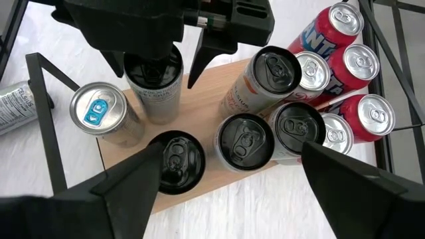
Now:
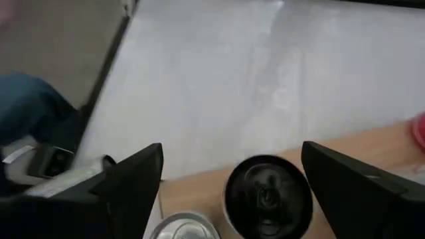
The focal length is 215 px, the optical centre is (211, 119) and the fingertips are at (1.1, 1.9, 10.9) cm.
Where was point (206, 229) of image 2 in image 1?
[118, 96]
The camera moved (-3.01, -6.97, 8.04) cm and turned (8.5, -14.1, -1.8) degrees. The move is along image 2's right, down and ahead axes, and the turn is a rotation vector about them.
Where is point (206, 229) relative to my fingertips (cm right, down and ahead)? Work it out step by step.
Match in image 1: (118, 96)
Lens distortion: small
With the camera's turn undone = (118, 96) rotated by (-8.5, 14.1, 1.8) degrees = (176, 127)
Shift in y = 127 - 229 = -102 px
Pixels from centre = 127 - 119 = 8 px
Depth = (focal length × move down - pixels from centre × move ahead) / shift = (215 × (-6.97) - 8 × 8.04) / (-102) = (-1498.55 - 64.32) / (-102) = -1562.87 / (-102) = 15.3 cm
Right of the camera = (x - centre x) × depth / focal length = (206 - 211) × 15.3 / 215 = -0.4 cm
Down from the camera = (y - centre y) × depth / focal length = (229 - 119) × 15.3 / 215 = 7.8 cm
From the fingertips = (right, down, depth) - fingertips = (-0.4, 7.8, 15.3) - (1.1, 1.9, 10.9) = (-1.5, 5.9, 4.4) cm
Between the fingers? no
